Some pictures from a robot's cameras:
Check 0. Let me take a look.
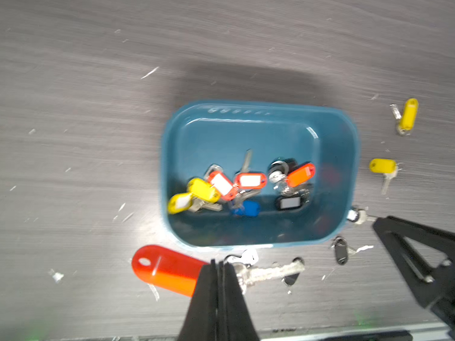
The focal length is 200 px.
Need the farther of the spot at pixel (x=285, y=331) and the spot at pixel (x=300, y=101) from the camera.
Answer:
the spot at pixel (x=285, y=331)
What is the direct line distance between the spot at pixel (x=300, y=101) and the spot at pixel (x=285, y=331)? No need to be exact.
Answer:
373 mm
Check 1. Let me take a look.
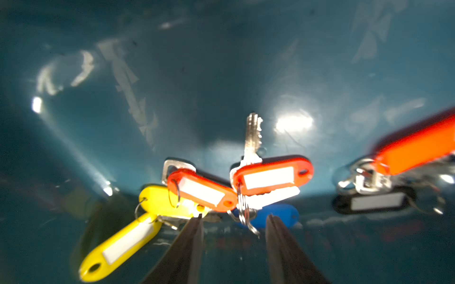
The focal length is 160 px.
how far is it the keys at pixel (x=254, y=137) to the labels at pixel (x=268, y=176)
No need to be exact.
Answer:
30 mm
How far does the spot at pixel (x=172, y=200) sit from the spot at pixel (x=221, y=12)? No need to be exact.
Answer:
116 mm
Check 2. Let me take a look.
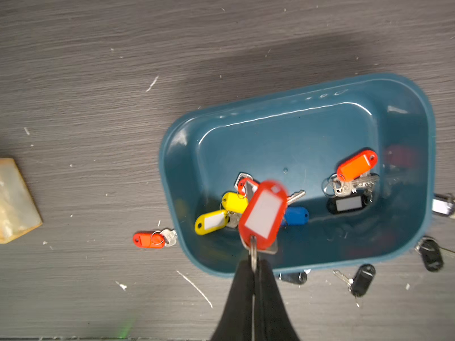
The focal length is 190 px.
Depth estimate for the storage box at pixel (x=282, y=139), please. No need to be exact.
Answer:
220 mm
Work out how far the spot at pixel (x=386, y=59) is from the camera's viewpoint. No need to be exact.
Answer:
184 mm
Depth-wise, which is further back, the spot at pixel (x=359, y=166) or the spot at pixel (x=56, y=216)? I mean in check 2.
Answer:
the spot at pixel (x=56, y=216)
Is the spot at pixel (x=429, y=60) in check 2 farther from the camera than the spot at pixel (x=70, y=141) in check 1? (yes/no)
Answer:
yes
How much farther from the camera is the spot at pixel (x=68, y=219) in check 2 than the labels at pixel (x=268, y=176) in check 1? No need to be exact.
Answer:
198 mm
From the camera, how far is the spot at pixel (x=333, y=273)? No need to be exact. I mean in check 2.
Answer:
254 mm
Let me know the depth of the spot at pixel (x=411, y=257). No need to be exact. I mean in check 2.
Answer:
230 mm
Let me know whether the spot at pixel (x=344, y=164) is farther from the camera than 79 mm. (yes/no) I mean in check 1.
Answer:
yes
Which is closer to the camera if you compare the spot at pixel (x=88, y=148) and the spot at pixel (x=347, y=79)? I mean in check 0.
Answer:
the spot at pixel (x=88, y=148)
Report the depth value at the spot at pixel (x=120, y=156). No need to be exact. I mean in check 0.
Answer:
256 mm
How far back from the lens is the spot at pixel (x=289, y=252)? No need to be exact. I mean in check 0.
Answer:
352 mm
